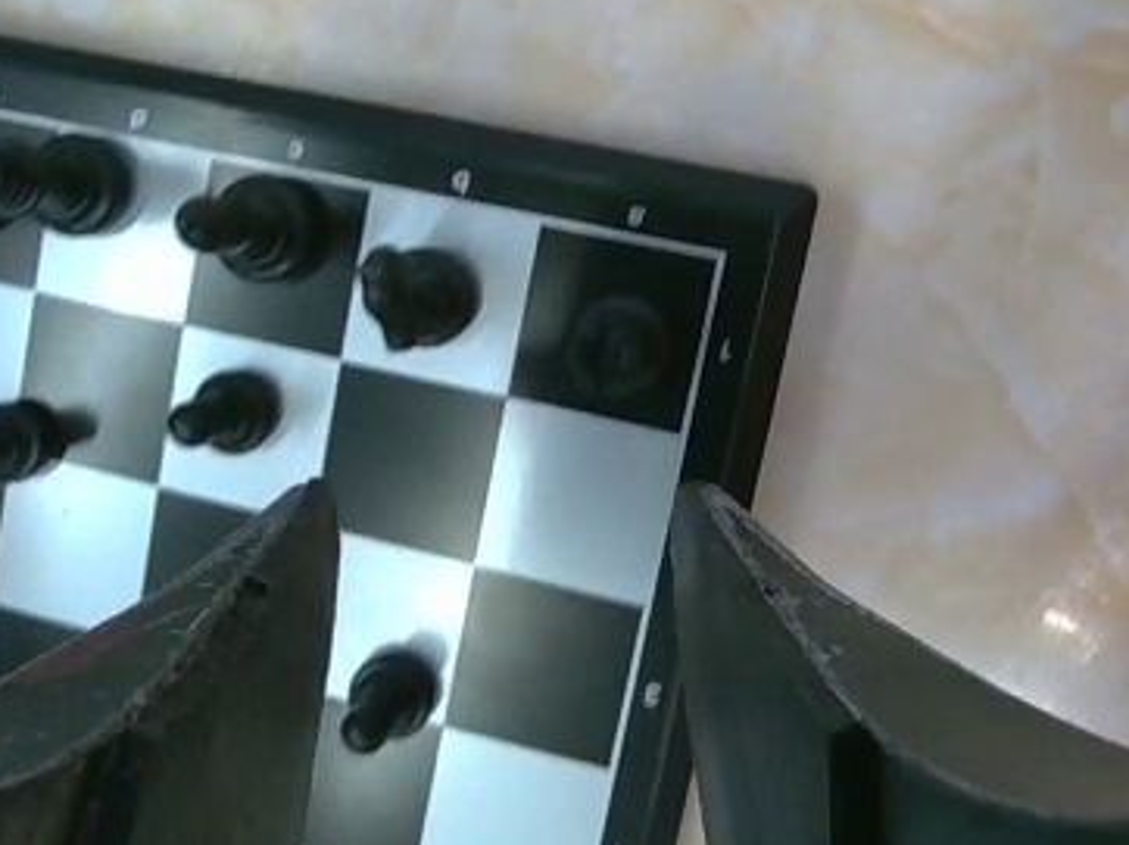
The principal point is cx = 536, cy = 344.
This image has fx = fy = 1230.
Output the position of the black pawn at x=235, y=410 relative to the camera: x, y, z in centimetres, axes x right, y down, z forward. [-5.4, 1.2, 21.9]
